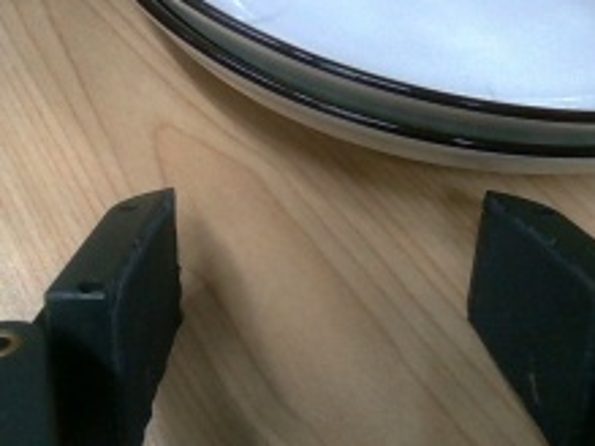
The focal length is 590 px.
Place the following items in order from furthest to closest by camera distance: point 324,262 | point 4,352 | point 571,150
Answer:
point 324,262
point 571,150
point 4,352

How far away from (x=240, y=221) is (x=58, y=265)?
1.40 inches

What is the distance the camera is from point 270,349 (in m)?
0.104

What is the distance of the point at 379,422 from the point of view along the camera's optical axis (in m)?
0.099

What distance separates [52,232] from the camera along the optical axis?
11.3cm

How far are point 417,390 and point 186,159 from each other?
0.064 m

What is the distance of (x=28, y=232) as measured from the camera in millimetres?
113

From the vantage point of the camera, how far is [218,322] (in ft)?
0.348

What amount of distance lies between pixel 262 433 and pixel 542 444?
1.80 inches

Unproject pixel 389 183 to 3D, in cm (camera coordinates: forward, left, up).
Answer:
(12.2, -1.9, 0.8)

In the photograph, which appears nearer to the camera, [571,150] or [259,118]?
[571,150]

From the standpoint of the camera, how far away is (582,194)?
123 millimetres

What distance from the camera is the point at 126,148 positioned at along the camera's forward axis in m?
0.123

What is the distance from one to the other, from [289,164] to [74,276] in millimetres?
63

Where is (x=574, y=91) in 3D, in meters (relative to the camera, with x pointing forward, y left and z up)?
(0.120, -0.055, 0.026)

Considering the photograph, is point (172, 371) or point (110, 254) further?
point (172, 371)

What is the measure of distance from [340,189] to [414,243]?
1.8 centimetres

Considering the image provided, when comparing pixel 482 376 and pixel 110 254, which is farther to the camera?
pixel 482 376

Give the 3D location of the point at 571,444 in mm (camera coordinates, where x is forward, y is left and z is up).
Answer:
(72, -33, -26)

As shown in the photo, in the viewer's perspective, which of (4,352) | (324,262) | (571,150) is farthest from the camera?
(324,262)

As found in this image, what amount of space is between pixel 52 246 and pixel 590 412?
0.305 ft

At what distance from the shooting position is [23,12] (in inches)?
5.58

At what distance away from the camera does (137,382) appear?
2.86 inches
